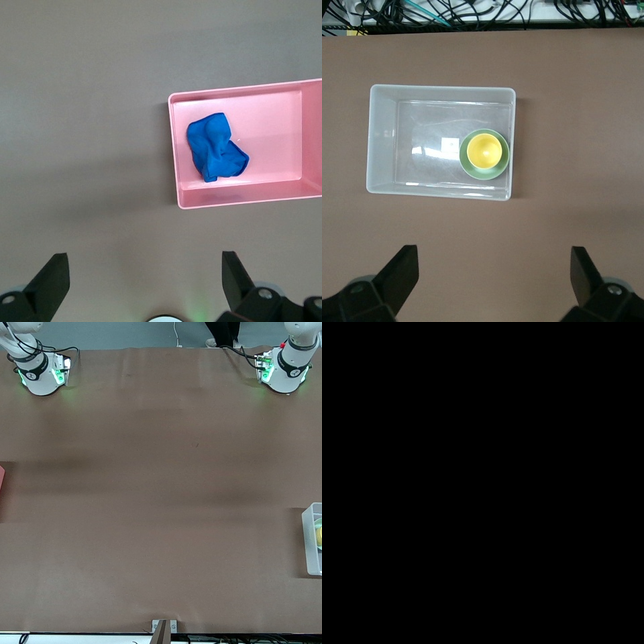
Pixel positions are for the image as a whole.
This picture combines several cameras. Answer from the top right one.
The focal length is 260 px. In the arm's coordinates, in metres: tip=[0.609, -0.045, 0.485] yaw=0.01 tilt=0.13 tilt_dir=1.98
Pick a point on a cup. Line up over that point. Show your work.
Cup: pixel (485, 149)
Spot straight below the gripper: (517, 195)
Offset right in the image: about -0.068 m
Offset up in the image: about 0.109 m
Image right, in the arm's axes = (cos(yaw), sin(yaw)) = (cos(0.01), sin(0.01)) = (1.000, 0.010)
Image up, in the arm's axes = (-sin(yaw), cos(yaw)) = (-0.010, 1.000)
Move = offset right * image right + offset up * image up = -0.068 * (1.000, 0.010) + 0.109 * (-0.010, 1.000) = (-0.069, 0.108) m
Goal = tip + move = (0.609, -0.045) + (-0.069, 0.108) = (0.540, 0.063) m
Length of the move = sqrt((-0.069)^2 + 0.108^2) = 0.128 m
Lined up before moving (within 0.02 m)? 0.128 >= 0.02, so no
